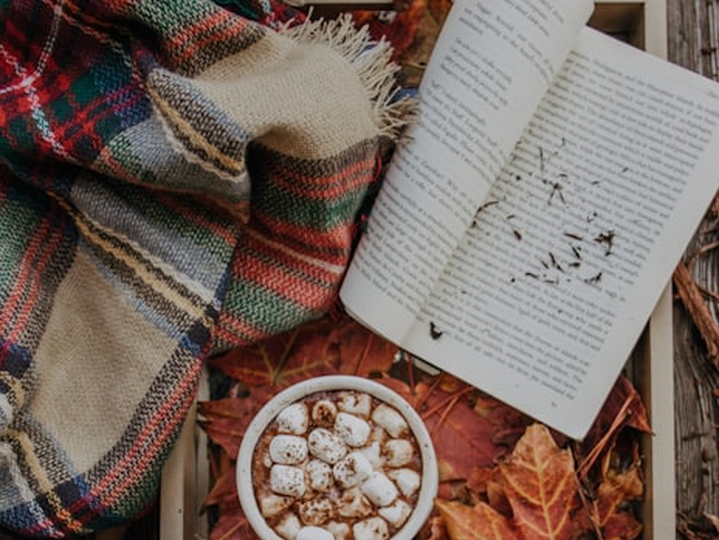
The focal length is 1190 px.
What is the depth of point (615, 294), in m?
0.61
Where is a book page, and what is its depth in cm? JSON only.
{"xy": [465, 123], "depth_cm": 60.4}
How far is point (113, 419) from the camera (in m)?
0.58
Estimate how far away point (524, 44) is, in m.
0.60
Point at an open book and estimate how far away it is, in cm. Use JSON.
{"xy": [541, 191], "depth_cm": 62.5}
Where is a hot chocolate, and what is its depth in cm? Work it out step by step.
Position in the image: (337, 474)
Edge pixels: (261, 511), (412, 435)
Size in pixels = √((412 - 261)² + (511 - 435)²) = 169 px
Physical size ≈ 7.8 cm
Depth = focal length × physical size / size in pixels = 1190 × 7.8 / 169 = 54.9 cm
